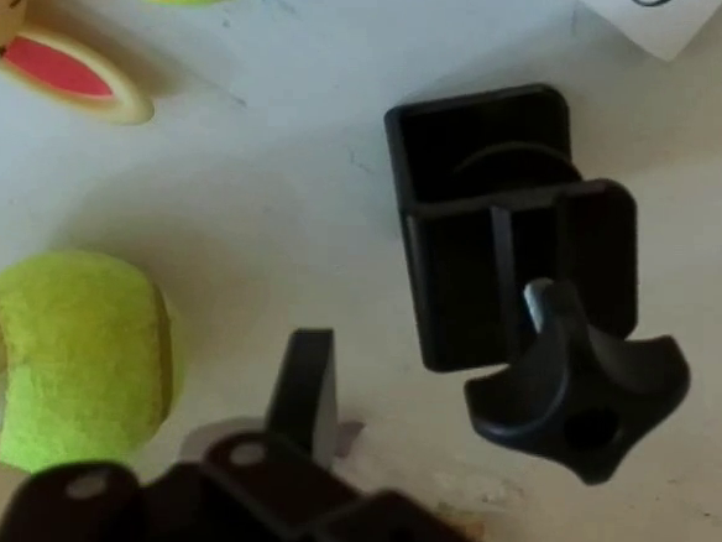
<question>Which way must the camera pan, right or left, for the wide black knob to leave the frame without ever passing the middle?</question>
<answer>left</answer>
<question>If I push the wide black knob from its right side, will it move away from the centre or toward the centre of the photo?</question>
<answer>toward the centre</answer>
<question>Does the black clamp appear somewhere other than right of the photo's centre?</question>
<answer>no</answer>
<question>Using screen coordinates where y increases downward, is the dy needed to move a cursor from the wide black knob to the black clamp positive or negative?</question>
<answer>negative</answer>
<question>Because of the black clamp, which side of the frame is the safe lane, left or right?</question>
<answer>left</answer>
